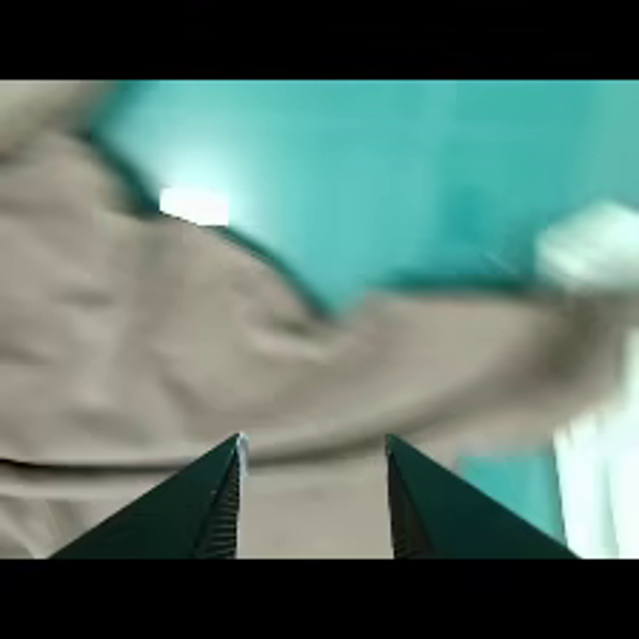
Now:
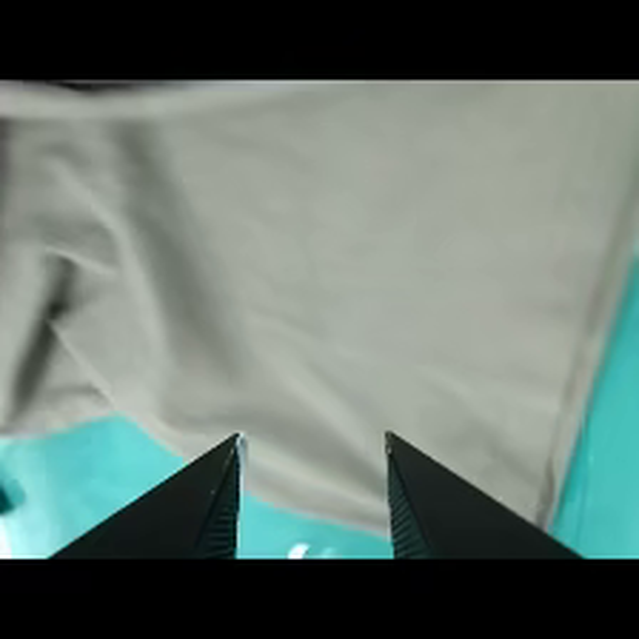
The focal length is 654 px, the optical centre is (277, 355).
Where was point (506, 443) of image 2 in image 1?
out of view
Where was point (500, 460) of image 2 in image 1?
out of view
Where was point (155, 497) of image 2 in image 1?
on the gripper
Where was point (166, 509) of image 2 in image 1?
on the gripper
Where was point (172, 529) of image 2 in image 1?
on the gripper
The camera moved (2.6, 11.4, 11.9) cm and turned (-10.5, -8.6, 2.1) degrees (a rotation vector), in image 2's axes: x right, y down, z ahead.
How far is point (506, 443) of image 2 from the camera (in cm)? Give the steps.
Same point in image 1: out of view, so can't triangulate
Depth: about 30.7 cm
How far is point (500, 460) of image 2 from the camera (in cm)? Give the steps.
Same point in image 1: out of view, so can't triangulate
Depth: about 31.0 cm
